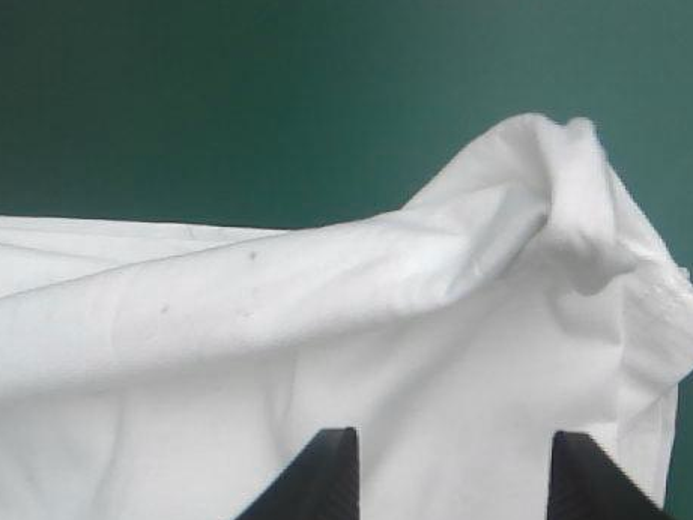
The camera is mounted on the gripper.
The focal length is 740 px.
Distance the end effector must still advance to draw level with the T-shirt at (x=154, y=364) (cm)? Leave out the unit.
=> 10.6
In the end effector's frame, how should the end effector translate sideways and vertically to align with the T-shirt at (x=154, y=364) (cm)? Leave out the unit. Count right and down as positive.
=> [-9.3, 3.1]
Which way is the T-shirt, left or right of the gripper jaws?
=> left
